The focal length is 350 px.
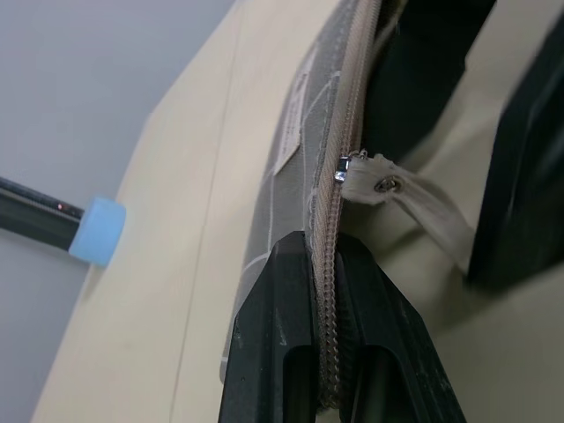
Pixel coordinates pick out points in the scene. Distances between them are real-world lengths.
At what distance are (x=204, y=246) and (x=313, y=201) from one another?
239 mm

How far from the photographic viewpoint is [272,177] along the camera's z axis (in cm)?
14.1

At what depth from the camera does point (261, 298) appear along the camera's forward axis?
0.219 ft

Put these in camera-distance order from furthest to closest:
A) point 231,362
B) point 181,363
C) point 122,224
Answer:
1. point 122,224
2. point 181,363
3. point 231,362

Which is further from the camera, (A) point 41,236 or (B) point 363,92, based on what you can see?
(A) point 41,236

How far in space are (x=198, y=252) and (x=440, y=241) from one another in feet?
0.81

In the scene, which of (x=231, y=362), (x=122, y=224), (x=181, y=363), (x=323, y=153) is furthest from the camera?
(x=122, y=224)

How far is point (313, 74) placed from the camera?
116 millimetres

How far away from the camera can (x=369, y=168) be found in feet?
0.25

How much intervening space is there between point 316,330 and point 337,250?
18 mm

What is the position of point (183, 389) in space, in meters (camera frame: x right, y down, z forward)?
(-0.066, 0.119, 0.232)

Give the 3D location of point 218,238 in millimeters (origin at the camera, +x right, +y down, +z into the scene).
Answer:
(-53, 21, 289)

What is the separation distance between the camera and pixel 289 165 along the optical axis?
5.02 inches

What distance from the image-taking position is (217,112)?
17.92 inches

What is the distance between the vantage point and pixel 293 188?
12.2 centimetres

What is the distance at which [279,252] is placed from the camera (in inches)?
2.90

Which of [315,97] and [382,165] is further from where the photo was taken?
[315,97]

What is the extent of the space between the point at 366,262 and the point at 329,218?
1.2 centimetres

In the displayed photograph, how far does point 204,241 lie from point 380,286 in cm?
25.5

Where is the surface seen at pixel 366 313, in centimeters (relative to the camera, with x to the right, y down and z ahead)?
(1.5, 1.8, 6.2)

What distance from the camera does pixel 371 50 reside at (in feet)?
0.31

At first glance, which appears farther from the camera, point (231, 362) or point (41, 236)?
point (41, 236)

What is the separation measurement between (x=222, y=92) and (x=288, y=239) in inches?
17.39
